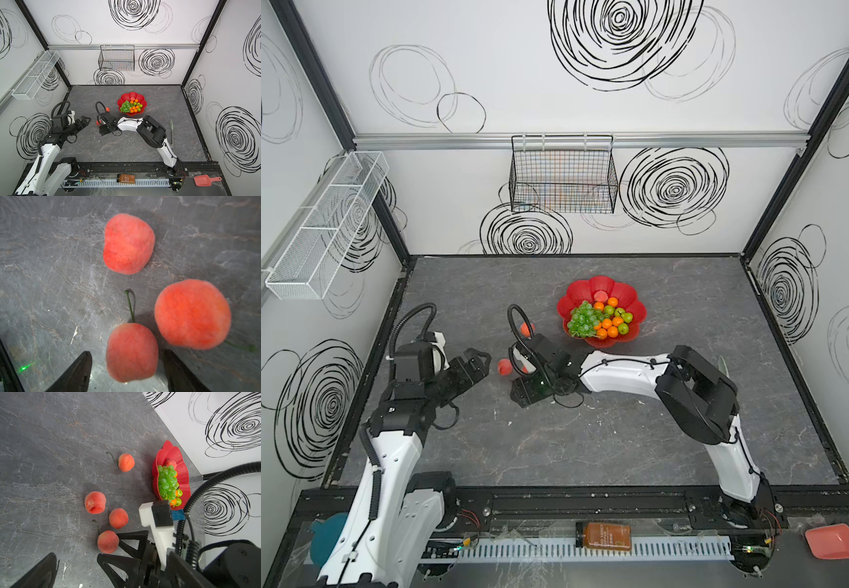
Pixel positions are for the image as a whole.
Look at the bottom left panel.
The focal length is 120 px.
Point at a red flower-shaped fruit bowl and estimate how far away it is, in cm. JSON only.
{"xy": [174, 454], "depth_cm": 46.1}
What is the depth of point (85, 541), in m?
0.235
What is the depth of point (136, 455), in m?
0.373
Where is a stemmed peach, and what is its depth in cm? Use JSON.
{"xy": [107, 541], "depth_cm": 22.9}
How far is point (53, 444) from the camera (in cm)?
21.9
